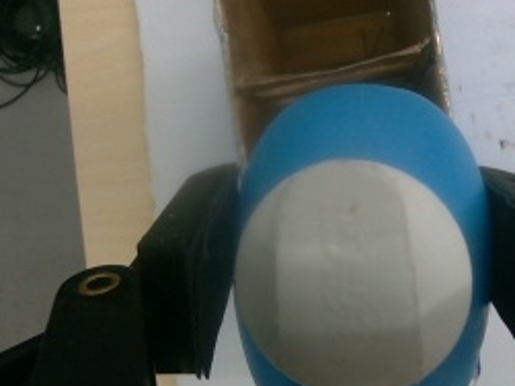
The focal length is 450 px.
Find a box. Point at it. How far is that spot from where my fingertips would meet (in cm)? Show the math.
Where the fingertips would meet: pixel (350, 192), depth ≈ 11.2 cm
Box: pixel (327, 23), depth ≈ 37.8 cm
Forward = object depth − fingertip depth = 37.8 − 11.2 = 26.6 cm
Right of the fingertips ≈ 0.6 cm
Down from the fingertips ≈ -12.8 cm
Total distance = √(forward² + right² + down²) = √(26.6² + 0.6² + (-12.8)²) = 29.5 cm
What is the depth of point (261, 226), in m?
0.073
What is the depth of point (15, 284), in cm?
105.7
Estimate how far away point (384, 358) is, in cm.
6.7
